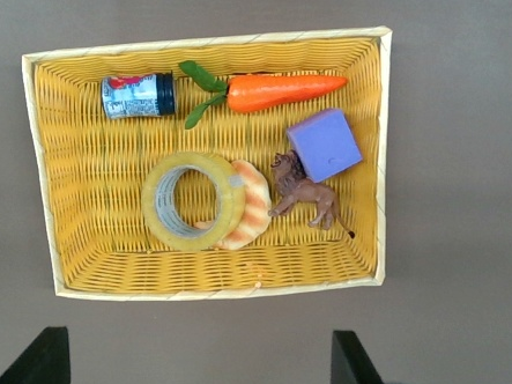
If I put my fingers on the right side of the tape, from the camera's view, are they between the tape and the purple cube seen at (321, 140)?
yes
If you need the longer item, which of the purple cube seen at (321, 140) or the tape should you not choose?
the purple cube
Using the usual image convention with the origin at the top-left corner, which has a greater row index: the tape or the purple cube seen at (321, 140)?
the tape
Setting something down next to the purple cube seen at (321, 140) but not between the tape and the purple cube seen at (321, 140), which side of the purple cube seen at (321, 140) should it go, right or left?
right
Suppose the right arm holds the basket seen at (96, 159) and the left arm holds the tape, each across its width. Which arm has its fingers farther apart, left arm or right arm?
right arm
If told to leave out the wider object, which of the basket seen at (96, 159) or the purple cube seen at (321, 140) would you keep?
the purple cube
